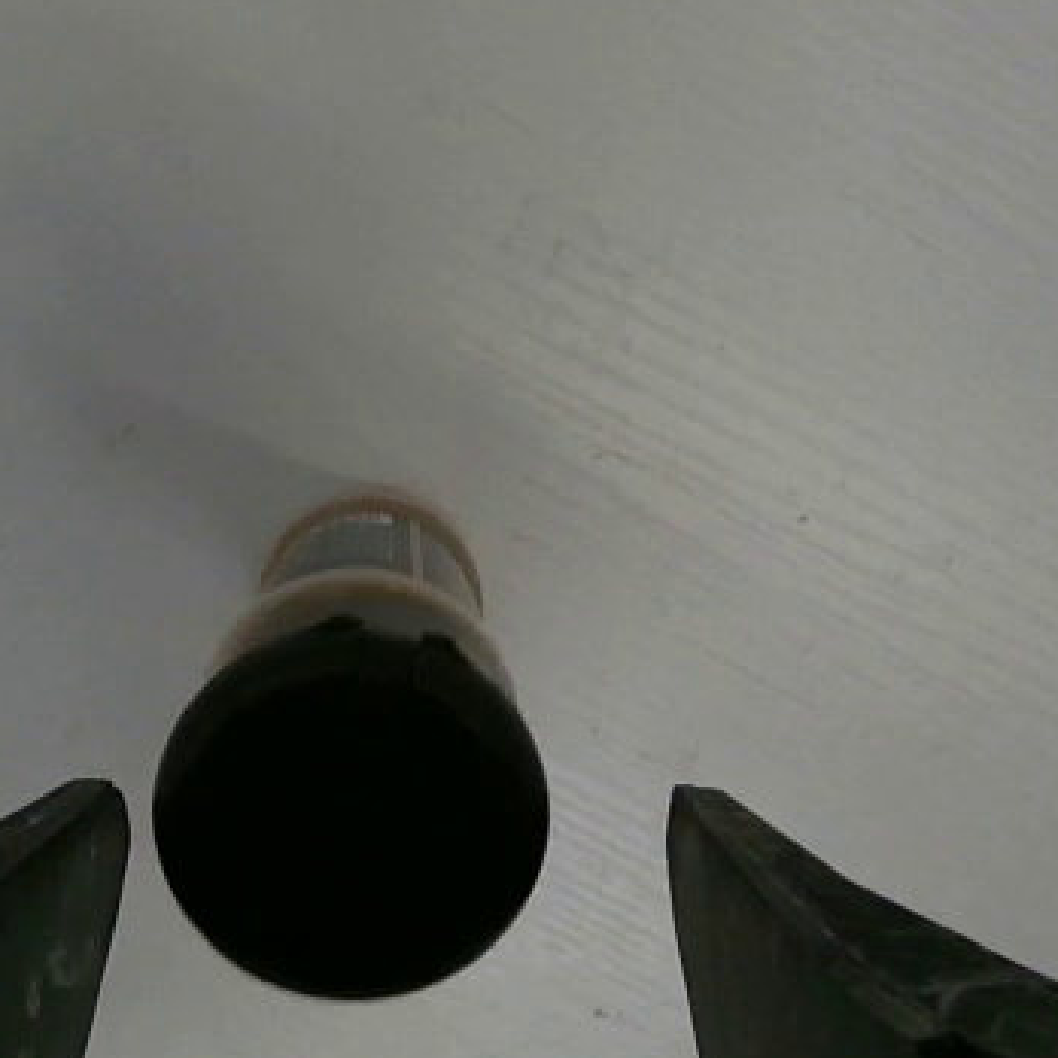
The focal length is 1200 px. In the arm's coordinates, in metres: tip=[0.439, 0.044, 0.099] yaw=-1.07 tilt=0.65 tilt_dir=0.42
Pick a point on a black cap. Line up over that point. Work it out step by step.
Black cap: at (351, 819)
Spot straight below the gripper: (390, 811)
Error right in the picture: about -0.004 m
Error up in the picture: about 0.010 m
Picture right, in the arm's axes = (cos(yaw), sin(yaw)) = (cos(-1.07), sin(-1.07)) = (0.480, -0.877)
Picture up, in the arm's axes = (-sin(yaw), cos(yaw)) = (0.877, 0.480)
Move = error right * picture right + error up * picture up = -0.004 * (0.480, -0.877) + 0.010 * (0.877, 0.480) = (0.007, 0.008) m
Goal = tip + move = (0.439, 0.044) + (0.007, 0.008) = (0.446, 0.052) m
Length of the move = sqrt(0.007^2 + 0.008^2) = 0.011 m
Lined up to begin with (within 0.02 m)? 0.011 < 0.02, so yes
